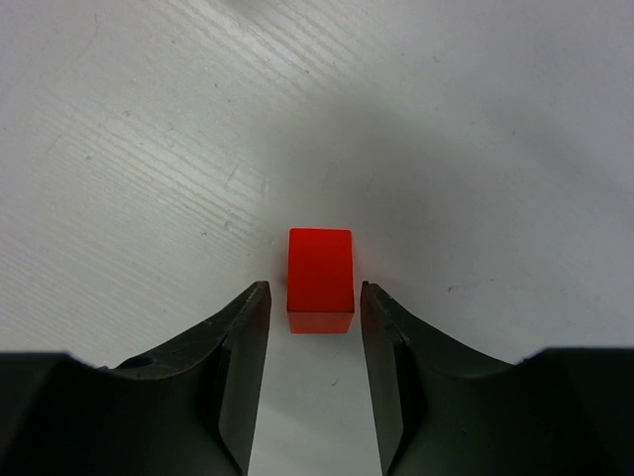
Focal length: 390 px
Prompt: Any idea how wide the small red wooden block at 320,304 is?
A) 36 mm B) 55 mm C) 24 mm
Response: C

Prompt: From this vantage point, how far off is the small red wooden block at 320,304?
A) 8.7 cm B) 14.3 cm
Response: B

